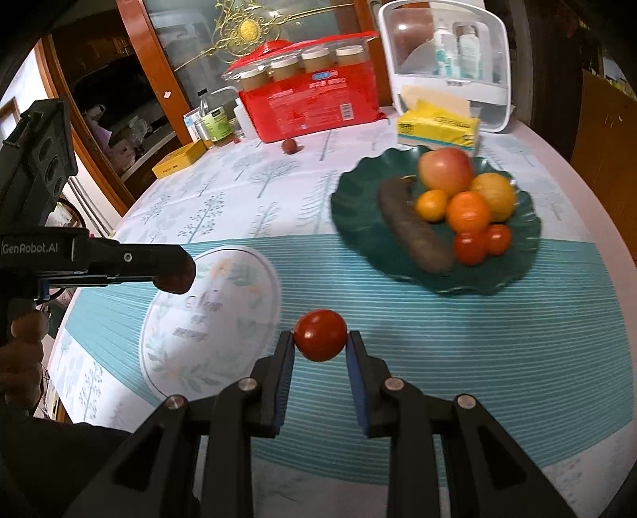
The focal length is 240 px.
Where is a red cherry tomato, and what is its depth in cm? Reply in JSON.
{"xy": [321, 330], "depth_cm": 11.3}
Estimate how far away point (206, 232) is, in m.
0.340
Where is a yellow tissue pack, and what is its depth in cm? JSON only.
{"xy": [428, 124], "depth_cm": 30.3}
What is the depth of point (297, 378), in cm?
18.0
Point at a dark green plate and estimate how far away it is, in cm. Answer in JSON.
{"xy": [361, 227], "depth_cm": 24.2}
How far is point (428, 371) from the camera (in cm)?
15.7
